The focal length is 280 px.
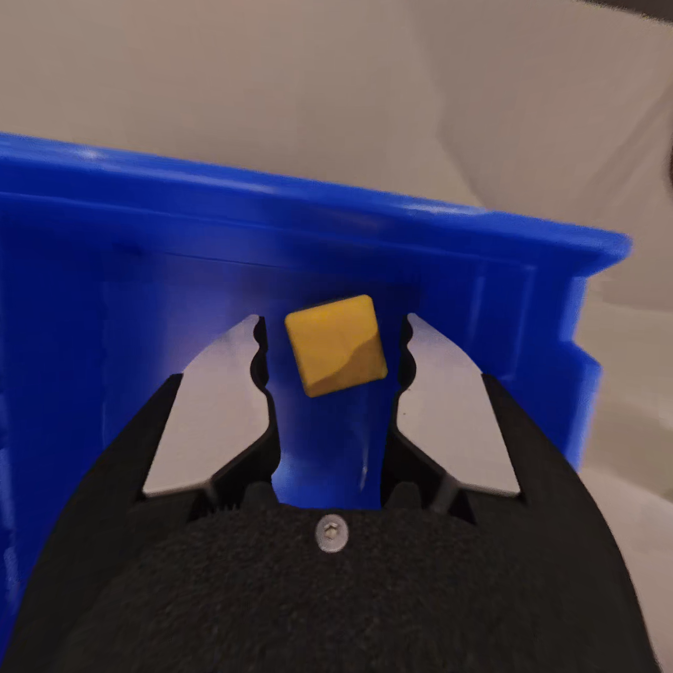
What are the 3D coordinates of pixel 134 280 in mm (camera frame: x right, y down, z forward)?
(-113, -31, 158)

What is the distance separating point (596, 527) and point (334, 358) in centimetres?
9.6

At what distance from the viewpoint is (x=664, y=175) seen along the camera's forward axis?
178 mm

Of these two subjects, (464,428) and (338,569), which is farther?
(464,428)

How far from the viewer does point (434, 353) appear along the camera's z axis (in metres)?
0.098

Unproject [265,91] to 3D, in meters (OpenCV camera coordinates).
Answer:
(-0.038, -0.131, 0.152)

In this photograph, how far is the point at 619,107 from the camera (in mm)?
169

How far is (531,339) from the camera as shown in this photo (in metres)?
0.097

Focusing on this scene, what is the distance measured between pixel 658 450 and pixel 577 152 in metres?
0.222

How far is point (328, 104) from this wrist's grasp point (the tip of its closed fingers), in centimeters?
11.9

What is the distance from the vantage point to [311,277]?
0.545 ft

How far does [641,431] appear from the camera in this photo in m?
0.207

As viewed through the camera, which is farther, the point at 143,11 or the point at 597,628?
the point at 143,11

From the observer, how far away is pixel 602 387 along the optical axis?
198 millimetres

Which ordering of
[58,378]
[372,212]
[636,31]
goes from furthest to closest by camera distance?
[636,31], [58,378], [372,212]

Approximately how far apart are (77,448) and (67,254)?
10.3 centimetres

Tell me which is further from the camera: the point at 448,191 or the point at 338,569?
the point at 448,191

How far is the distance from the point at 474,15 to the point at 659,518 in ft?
1.216

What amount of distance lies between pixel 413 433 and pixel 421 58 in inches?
7.83

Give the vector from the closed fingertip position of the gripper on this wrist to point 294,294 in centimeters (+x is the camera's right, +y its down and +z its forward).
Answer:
(-2.3, -1.5, 2.4)

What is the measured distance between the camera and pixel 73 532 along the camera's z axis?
52mm

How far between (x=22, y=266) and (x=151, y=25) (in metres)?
0.135

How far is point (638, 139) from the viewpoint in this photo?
0.173 m

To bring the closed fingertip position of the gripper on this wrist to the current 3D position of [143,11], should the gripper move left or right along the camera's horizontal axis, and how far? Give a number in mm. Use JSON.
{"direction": "left", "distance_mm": 95}

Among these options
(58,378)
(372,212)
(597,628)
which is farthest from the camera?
(58,378)

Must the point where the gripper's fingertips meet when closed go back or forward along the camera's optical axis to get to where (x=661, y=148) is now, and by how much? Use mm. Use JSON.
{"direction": "forward", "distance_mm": 32}

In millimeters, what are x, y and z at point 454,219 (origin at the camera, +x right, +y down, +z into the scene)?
(30, -29, 71)
